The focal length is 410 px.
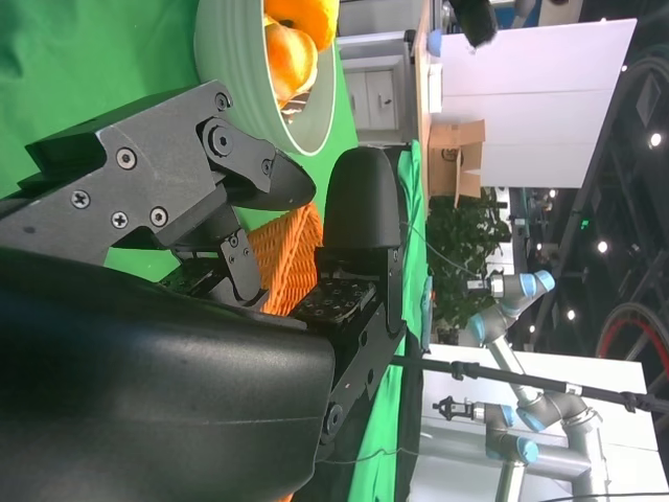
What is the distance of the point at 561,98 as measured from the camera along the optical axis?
7.585 ft

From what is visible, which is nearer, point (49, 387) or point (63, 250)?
point (49, 387)

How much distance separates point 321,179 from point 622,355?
5437 millimetres

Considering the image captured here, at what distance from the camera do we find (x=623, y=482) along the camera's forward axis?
1.598 meters

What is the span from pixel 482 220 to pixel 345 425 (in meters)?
4.066

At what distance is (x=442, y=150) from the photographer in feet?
7.750

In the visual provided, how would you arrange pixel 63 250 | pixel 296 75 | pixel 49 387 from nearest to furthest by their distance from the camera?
pixel 49 387
pixel 63 250
pixel 296 75

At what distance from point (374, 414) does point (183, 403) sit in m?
0.926

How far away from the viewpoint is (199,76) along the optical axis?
37.8 cm

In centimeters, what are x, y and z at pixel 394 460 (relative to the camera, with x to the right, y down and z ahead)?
(14.2, 55.0, 105.4)

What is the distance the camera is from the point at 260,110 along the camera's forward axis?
348mm

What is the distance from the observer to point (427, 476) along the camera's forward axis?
1.718m

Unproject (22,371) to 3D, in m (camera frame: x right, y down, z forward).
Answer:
(-0.049, 0.019, 0.062)

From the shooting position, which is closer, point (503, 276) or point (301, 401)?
point (301, 401)

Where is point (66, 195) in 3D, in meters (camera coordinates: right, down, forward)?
(-0.056, -0.011, 0.082)

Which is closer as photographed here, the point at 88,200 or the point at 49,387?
the point at 49,387

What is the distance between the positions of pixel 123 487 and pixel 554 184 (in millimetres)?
3131

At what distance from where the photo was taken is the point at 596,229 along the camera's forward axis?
5262mm

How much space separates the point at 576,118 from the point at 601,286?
3576 mm

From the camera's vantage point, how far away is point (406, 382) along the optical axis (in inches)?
47.90

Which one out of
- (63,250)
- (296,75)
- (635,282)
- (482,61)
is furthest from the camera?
(635,282)

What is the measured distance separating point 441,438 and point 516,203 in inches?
178.42

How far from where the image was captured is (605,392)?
2.815 feet
